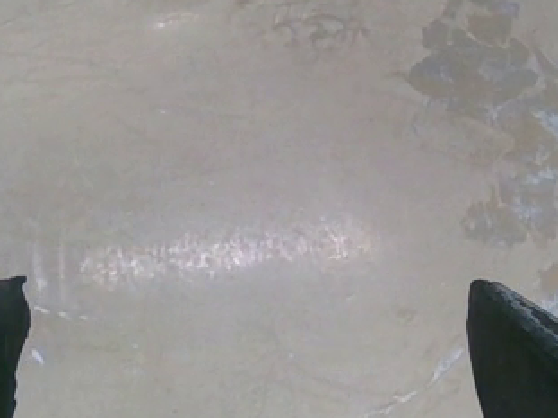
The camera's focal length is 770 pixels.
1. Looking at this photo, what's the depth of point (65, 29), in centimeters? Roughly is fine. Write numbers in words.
thirty-six centimetres
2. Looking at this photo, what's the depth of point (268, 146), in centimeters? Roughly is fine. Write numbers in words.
thirty-eight centimetres
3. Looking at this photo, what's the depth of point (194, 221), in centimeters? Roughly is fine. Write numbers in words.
thirty-six centimetres
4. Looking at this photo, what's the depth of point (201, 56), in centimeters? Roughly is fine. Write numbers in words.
thirty-eight centimetres
